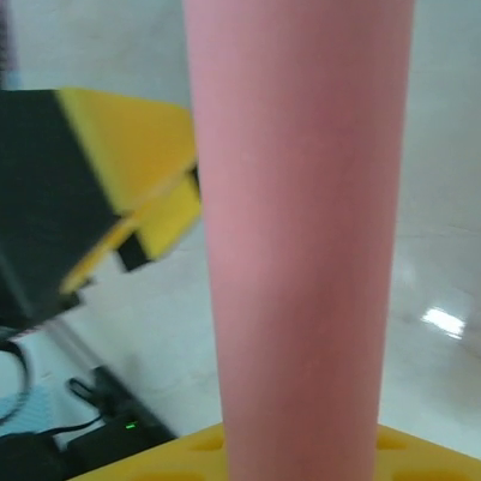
(1) Let me know the depth of the pink paper at <299, 58>.
Solution: 0.04 m
(2) Based on the wrist camera, what up or down move of the end effector aligns it with the pink paper at <299, 58>?
Solution: Up by 0.07 m
